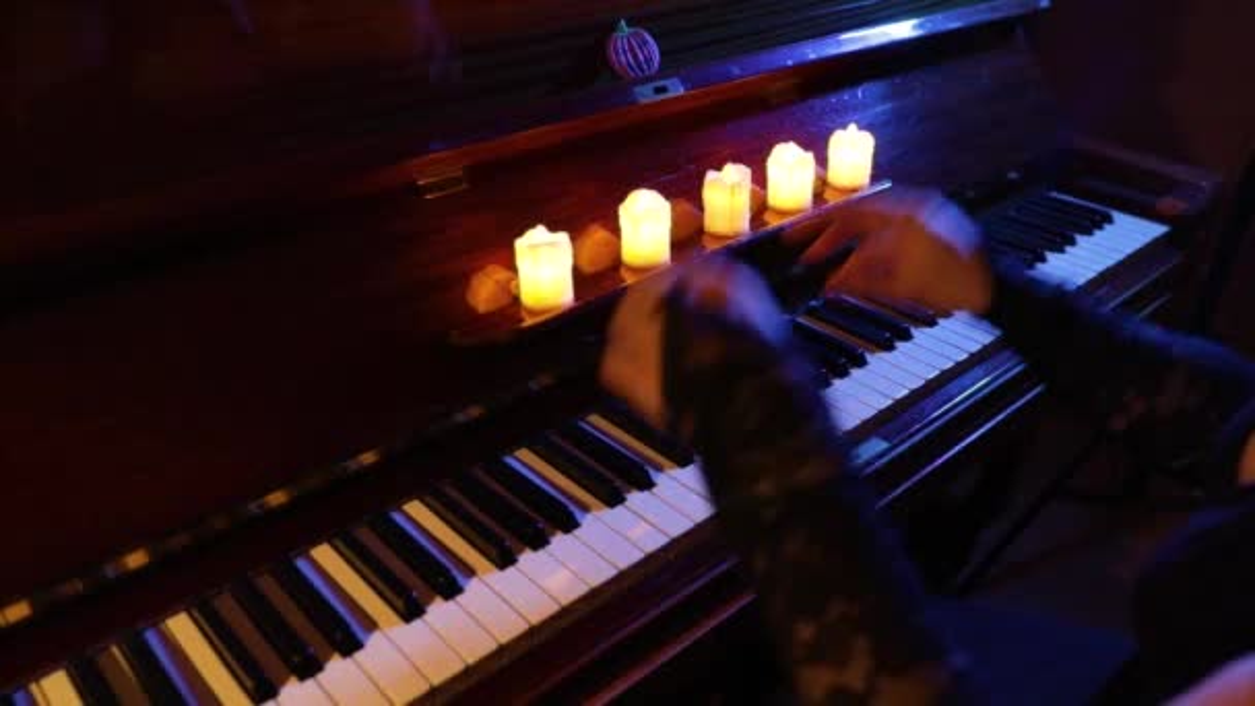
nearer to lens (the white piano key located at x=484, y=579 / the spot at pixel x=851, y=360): the white piano key located at x=484, y=579
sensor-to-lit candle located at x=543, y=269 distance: 94.7 cm
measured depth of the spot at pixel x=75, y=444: 79.2 cm
